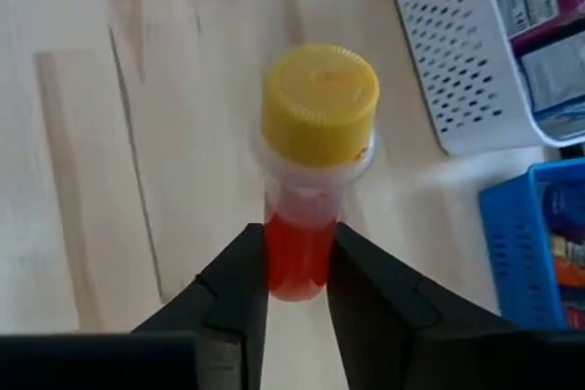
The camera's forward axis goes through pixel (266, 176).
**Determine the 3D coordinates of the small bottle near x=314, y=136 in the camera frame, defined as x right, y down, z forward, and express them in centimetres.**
0.7, -0.5, 5.7

